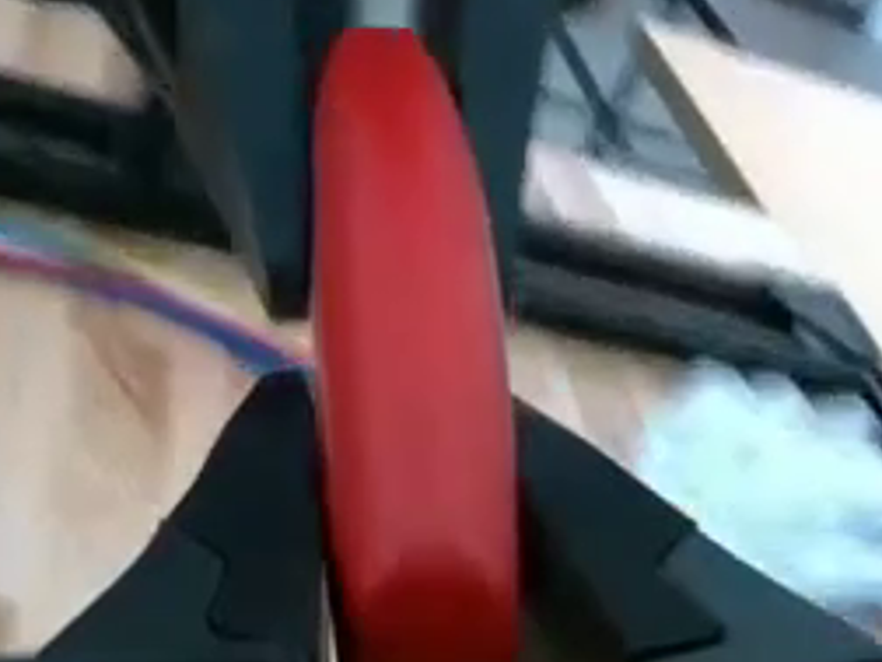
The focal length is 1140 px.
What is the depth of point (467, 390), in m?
0.082
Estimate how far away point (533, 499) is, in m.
0.079
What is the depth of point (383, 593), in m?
0.074
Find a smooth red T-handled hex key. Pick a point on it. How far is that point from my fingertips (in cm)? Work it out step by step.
Where the fingertips would meet: pixel (407, 445), depth ≈ 10.9 cm
Smooth red T-handled hex key: pixel (414, 397), depth ≈ 8.1 cm
Forward = object depth - fingertip depth = 8.1 - 10.9 = -2.8 cm
Right of the fingertips ≈ -0.2 cm
Down from the fingertips ≈ -0.8 cm
Distance = sqrt(forward^2 + right^2 + down^2) = sqrt((-2.8)^2 + (-0.2)^2 + (-0.8)^2) = 2.9 cm
